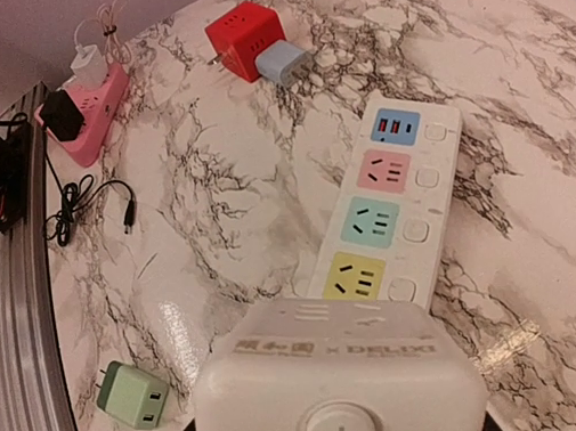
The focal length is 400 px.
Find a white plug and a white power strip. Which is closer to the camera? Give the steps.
White plug: pixel (88, 66), depth ≈ 38.7 cm
White power strip: pixel (382, 243), depth ≈ 25.3 cm
Depths: 25.3 < 38.7
Closer: white power strip
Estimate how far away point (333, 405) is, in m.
0.065
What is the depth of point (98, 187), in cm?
37.1
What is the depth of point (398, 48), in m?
0.376
